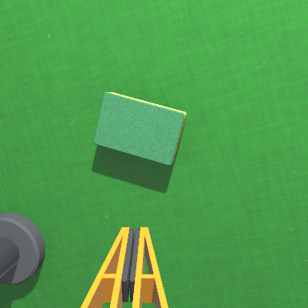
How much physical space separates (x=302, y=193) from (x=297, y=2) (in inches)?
7.84

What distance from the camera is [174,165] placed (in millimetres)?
410

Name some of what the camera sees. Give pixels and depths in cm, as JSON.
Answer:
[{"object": "sponge", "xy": [138, 127], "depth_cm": 38.4}]

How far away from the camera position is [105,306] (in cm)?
45.5

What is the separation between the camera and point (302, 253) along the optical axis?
0.403 m

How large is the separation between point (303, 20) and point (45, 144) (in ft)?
1.039

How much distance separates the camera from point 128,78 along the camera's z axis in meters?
0.402

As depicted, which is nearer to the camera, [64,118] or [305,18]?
[305,18]

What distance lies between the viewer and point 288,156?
38.8cm

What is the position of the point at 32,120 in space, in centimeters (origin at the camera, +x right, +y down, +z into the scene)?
(-14.6, -4.0, 43.0)

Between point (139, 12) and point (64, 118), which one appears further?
point (64, 118)

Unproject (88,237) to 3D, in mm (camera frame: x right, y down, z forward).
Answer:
(-81, 104, 443)

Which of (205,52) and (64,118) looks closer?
(205,52)

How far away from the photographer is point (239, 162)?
1.304 feet

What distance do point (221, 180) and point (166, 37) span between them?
17.0 cm

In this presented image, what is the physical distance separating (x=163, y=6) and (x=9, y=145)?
0.808 ft

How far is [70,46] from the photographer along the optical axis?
0.407 m

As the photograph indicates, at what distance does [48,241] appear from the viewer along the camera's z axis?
0.453 meters
